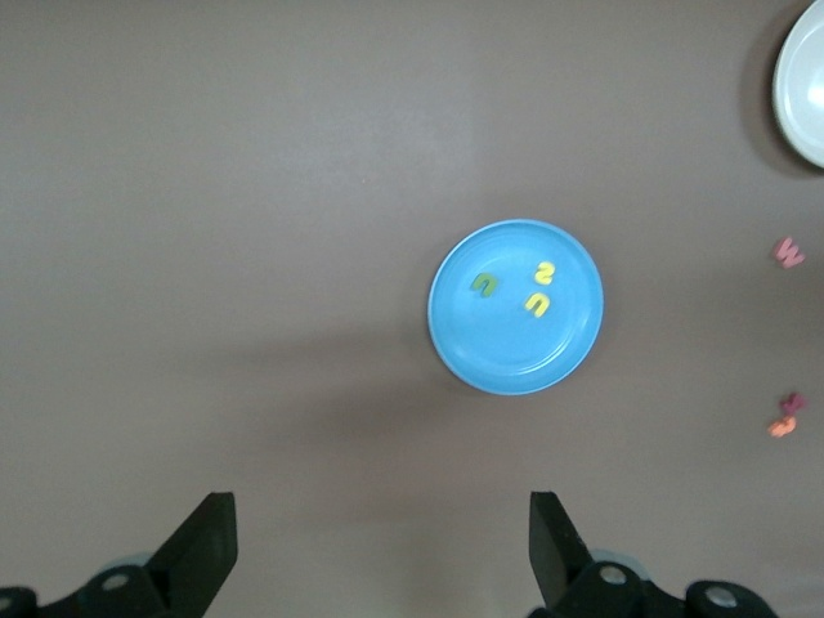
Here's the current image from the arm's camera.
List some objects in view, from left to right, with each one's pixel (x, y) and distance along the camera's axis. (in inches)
1. blue plate: [515, 307]; 22.6 in
2. yellow letter: [538, 303]; 22.6 in
3. yellow letter: [545, 271]; 22.3 in

